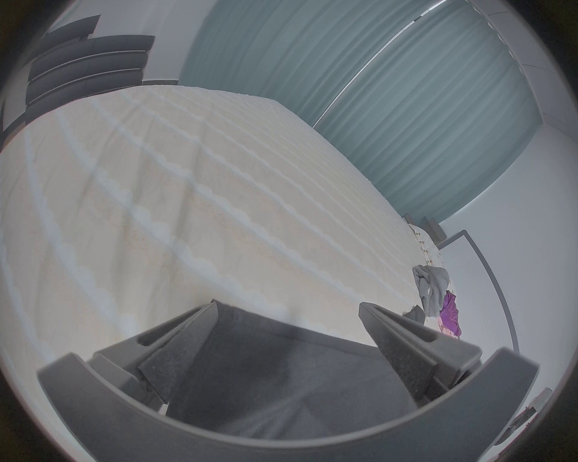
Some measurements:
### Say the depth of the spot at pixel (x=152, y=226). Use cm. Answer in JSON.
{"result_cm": 11.8}

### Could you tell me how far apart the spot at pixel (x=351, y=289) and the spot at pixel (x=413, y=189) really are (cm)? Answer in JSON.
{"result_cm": 156.7}

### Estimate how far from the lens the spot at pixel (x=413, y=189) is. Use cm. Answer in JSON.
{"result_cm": 122.8}

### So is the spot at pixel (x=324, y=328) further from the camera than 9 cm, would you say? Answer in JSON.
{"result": true}

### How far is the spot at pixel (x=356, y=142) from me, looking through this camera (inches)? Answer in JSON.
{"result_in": 44.6}

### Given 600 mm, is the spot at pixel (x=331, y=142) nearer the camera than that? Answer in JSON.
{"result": false}

